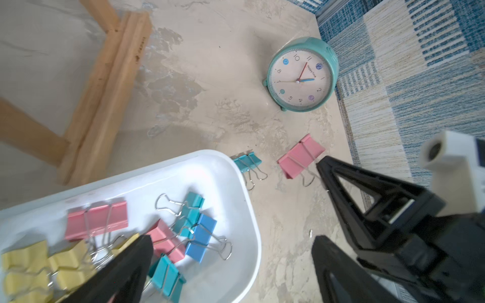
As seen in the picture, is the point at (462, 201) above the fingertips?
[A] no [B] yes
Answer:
[B]
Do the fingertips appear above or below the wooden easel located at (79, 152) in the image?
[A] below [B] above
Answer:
[A]
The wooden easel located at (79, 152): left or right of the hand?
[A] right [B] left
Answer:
[B]
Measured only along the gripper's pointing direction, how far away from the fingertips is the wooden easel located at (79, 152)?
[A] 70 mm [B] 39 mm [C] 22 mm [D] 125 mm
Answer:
[A]
